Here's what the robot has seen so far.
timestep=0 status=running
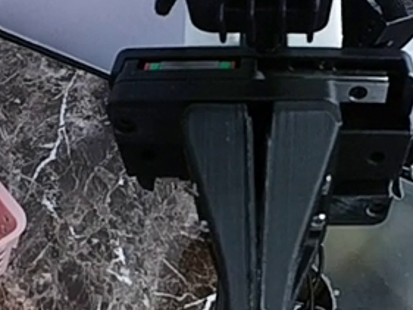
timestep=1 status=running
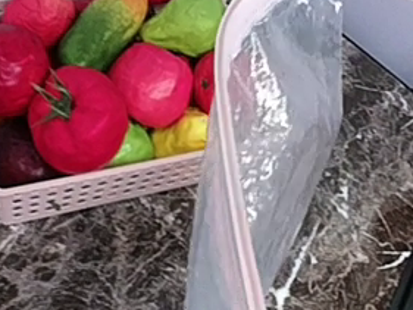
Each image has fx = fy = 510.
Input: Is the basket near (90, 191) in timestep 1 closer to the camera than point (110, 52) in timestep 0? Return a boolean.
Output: true
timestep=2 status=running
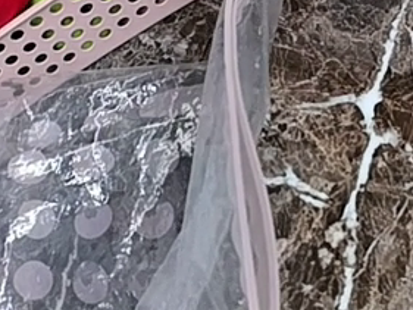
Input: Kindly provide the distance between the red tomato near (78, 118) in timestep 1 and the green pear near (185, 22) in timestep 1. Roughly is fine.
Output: 165 mm
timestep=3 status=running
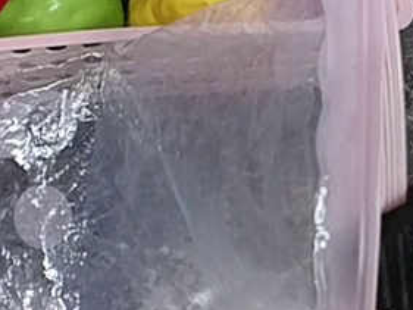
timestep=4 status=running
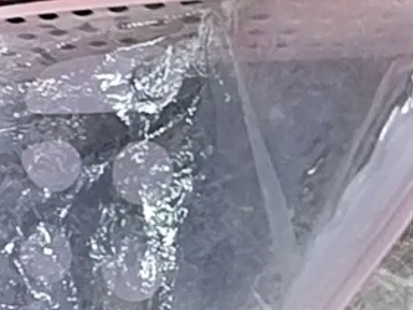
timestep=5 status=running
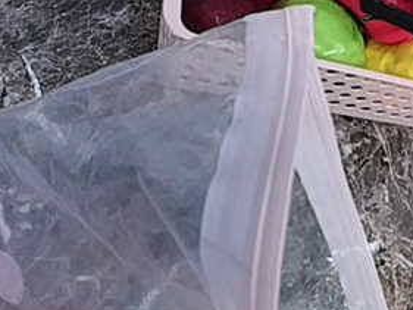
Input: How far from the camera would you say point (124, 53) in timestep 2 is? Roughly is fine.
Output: 355 mm
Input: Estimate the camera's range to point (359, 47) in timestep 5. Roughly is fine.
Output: 340 mm
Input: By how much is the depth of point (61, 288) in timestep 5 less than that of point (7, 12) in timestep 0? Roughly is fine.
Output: 432 mm
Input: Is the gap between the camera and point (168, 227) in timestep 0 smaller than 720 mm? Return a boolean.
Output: true
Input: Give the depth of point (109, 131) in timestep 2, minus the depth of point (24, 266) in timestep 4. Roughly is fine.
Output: 106 mm
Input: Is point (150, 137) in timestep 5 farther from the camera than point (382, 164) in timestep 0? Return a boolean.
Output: true
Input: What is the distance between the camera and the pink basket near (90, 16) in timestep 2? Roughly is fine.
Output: 313 mm
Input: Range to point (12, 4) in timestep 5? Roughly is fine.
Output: 342 mm
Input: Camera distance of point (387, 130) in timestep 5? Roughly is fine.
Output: 414 mm
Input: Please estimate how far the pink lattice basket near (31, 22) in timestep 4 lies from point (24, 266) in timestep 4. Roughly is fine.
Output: 112 mm
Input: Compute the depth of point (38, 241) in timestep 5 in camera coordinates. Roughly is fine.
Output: 266 mm
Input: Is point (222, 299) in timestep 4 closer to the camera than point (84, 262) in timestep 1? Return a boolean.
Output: true
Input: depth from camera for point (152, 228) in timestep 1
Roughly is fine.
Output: 475 mm
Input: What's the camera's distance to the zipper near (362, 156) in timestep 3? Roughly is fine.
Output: 89 mm
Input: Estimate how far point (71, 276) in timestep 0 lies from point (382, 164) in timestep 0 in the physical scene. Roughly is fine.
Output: 374 mm
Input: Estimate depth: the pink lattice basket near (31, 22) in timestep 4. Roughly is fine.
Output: 193 mm
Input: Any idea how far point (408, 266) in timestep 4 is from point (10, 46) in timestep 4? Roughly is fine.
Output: 219 mm
